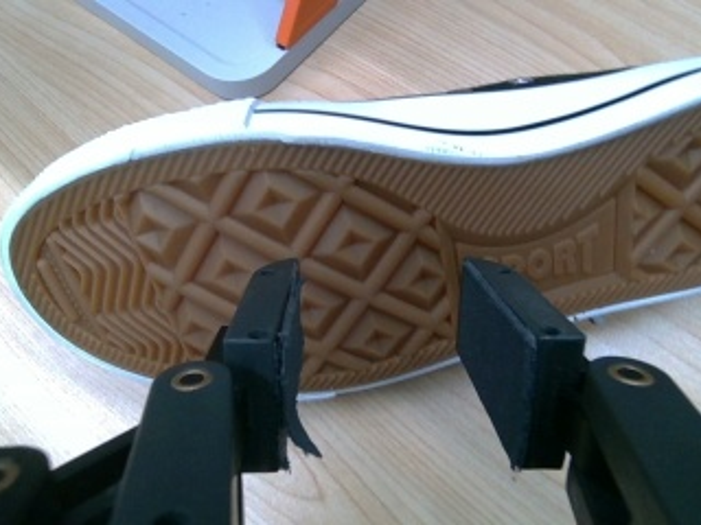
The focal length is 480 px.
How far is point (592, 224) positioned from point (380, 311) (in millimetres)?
66

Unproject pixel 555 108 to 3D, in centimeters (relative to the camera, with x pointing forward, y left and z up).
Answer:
(13.2, -5.7, 4.3)

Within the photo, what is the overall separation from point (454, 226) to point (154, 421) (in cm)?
9.2

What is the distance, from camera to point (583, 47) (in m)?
0.225

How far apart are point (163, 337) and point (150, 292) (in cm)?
1.6

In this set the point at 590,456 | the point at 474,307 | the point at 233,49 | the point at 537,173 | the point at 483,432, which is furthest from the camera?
the point at 233,49

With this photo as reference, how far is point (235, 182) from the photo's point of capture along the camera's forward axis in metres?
0.118

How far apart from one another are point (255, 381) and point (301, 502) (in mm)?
105

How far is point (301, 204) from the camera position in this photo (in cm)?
12.2

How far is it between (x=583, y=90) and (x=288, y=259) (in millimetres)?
97

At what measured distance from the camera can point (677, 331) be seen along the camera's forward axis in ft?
0.580

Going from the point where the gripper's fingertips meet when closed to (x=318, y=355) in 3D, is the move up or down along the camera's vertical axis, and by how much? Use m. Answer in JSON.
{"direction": "down", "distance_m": 0.022}

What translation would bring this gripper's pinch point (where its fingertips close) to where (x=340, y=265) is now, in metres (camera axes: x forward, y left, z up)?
(0.018, 0.009, 0.006)

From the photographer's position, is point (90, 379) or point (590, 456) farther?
point (90, 379)

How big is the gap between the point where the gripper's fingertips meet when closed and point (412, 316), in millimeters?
33

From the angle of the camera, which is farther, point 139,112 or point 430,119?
point 139,112

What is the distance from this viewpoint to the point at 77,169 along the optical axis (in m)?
0.118

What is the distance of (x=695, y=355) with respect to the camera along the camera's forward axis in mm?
174

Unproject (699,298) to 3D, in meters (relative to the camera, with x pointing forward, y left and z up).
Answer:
(0.181, -0.132, -0.014)

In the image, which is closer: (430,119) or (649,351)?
(430,119)

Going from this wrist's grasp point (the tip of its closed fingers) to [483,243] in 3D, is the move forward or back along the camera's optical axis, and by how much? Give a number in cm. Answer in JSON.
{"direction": "forward", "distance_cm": 2.2}

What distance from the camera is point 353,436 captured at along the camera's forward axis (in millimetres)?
165

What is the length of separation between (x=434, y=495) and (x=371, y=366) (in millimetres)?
51

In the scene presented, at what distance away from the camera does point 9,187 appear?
0.201m

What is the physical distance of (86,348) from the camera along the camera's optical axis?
147mm

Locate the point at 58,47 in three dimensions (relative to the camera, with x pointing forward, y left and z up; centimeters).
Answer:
(22.9, 14.3, 10.6)

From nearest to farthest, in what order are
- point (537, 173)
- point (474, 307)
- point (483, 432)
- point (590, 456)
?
point (590, 456) < point (474, 307) < point (537, 173) < point (483, 432)
